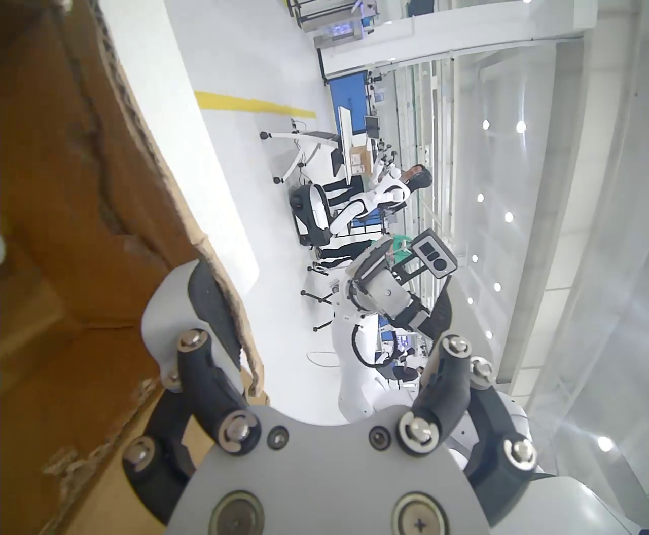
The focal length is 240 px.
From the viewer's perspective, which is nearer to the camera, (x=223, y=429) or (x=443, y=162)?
(x=223, y=429)

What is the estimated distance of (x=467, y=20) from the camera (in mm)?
3550

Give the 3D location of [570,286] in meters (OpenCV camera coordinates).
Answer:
(4.536, 0.360, 4.314)

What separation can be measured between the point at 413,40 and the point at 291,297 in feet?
15.772

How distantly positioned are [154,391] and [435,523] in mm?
182

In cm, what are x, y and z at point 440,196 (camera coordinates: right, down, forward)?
(300.9, -195.5, 657.7)

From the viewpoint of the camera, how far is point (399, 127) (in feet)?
19.261

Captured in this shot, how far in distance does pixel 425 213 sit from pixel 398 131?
2.273 meters

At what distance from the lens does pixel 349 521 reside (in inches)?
1.73

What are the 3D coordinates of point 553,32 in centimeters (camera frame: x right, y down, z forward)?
(329.7, -349.2, 301.4)

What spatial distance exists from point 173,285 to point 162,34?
0.534 metres

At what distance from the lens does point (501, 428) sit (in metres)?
0.067

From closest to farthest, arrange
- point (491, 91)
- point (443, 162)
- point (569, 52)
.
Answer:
point (569, 52) < point (491, 91) < point (443, 162)

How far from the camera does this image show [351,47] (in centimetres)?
418.5

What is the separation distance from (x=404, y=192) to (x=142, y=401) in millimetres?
2685

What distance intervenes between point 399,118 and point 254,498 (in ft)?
23.007

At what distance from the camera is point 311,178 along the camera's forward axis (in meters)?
3.372

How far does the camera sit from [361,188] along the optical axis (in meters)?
2.881

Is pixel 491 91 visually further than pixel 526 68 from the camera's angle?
Yes

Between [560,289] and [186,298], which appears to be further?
[560,289]

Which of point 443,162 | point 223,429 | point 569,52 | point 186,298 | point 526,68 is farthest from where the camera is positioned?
point 443,162

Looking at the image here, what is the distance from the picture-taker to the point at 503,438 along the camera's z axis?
6.2 centimetres

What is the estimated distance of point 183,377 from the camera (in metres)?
0.067
